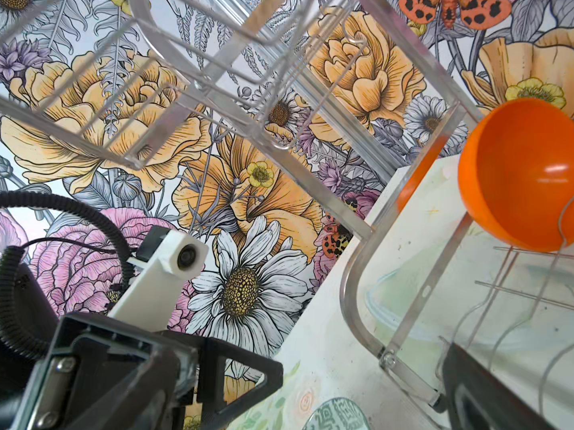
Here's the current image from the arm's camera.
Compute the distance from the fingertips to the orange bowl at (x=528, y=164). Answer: about 9.7 in
